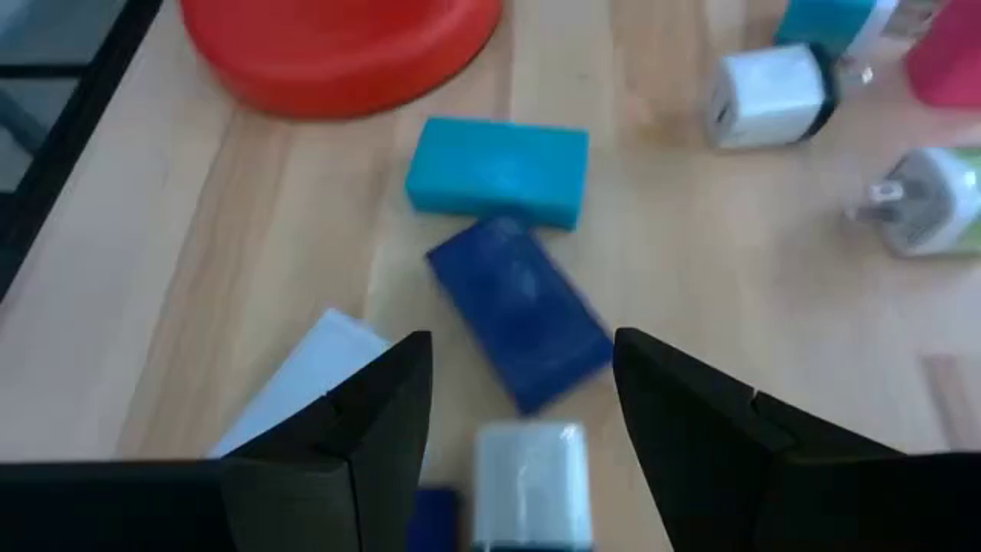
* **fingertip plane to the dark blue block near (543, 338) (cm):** 4
